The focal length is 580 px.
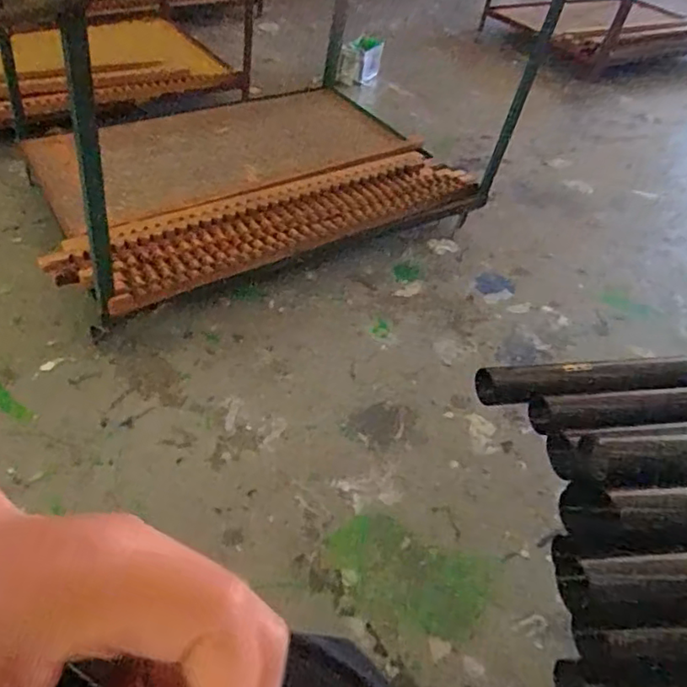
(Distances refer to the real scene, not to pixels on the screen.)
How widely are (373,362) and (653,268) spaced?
30.84 inches

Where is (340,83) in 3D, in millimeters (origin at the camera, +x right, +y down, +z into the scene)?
(-11, -870, 1886)

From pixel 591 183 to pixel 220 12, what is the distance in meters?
1.409

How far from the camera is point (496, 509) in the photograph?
0.992 meters

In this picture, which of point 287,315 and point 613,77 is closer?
point 287,315

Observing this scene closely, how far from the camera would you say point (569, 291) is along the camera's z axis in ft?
4.463

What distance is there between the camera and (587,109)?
6.438ft

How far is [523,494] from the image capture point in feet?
3.331

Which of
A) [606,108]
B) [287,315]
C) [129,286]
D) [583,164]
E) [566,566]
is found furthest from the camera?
[606,108]

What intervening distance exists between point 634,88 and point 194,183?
1.704 meters

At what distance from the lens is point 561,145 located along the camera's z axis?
1818mm

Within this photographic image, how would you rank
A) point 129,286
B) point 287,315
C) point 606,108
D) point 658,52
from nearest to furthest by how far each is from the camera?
point 129,286
point 287,315
point 606,108
point 658,52

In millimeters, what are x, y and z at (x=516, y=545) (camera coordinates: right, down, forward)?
(247, 294, 955)

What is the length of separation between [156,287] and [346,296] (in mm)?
421

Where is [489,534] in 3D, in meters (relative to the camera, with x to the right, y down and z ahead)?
(0.210, 0.282, 0.960)

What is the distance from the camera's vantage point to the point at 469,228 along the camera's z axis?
59.26 inches

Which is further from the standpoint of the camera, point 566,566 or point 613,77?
point 613,77

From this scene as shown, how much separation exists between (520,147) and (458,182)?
0.502 m

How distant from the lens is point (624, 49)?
2179mm

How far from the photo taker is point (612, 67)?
7.121 ft

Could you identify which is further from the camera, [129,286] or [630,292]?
[630,292]

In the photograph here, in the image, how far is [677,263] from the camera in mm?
1501

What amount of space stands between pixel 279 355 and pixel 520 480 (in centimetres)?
45.3
